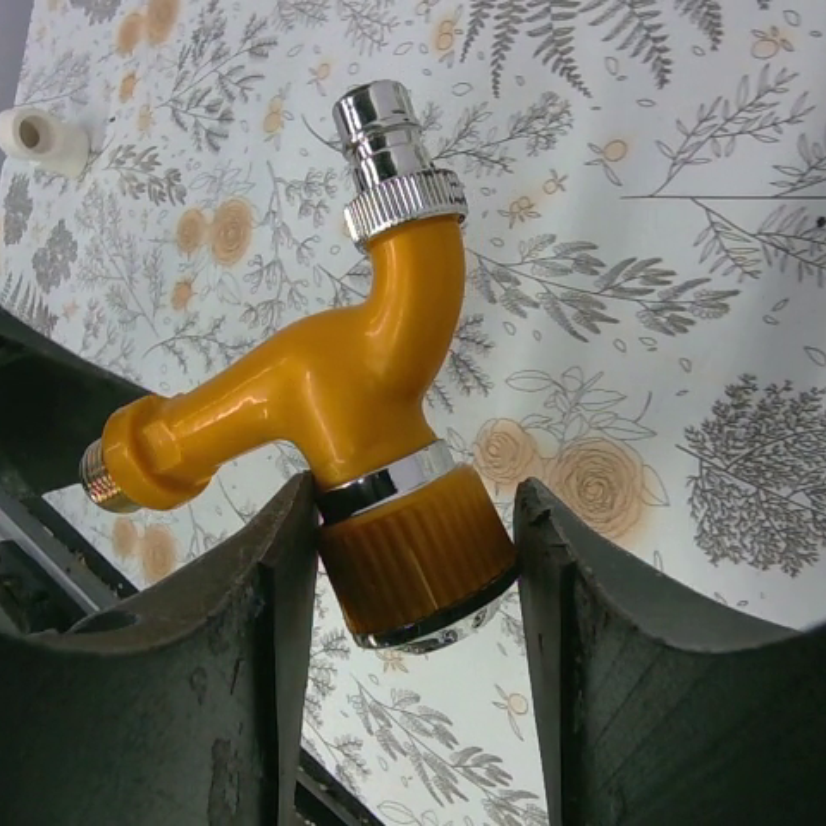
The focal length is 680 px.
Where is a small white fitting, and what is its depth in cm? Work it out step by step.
Pixel: (36, 136)
Endpoints: (32, 161), (52, 113)
Size in pixels = √((52 − 32)² + (161 − 113)²) = 52 px
Real size ≈ 3.5 cm
Distance = focal length × real size / size in pixels = 680 × 3.5 / 52 = 45.8 cm
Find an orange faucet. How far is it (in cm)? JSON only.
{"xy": [419, 558], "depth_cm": 12.5}
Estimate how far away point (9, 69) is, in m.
0.61
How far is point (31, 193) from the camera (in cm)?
54.9
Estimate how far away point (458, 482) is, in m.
0.13
